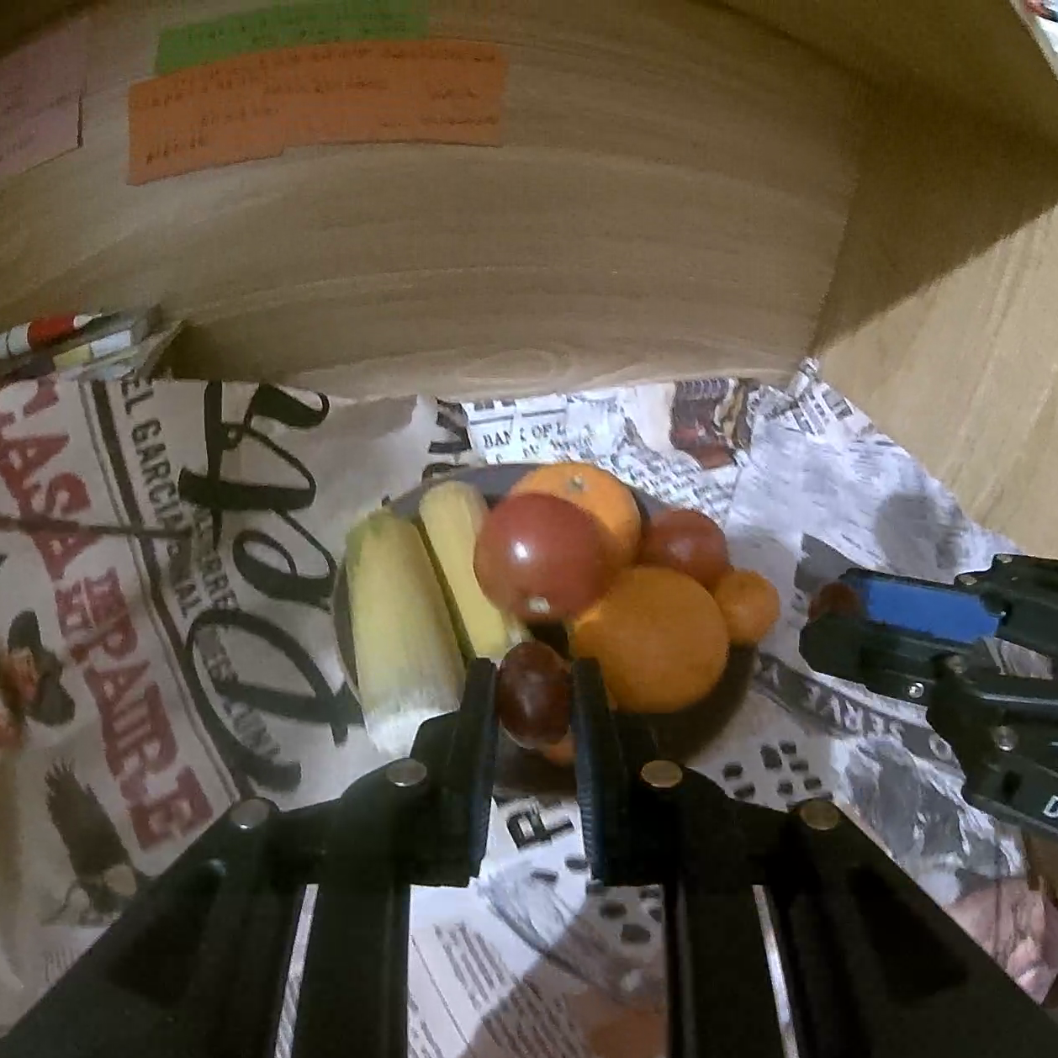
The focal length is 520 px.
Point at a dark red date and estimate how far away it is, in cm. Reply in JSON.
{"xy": [531, 693], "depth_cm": 10.9}
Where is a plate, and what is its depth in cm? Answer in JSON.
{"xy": [721, 702], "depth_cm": 19.7}
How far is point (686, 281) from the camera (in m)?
0.33
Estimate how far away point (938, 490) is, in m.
0.32
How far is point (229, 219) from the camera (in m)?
0.20
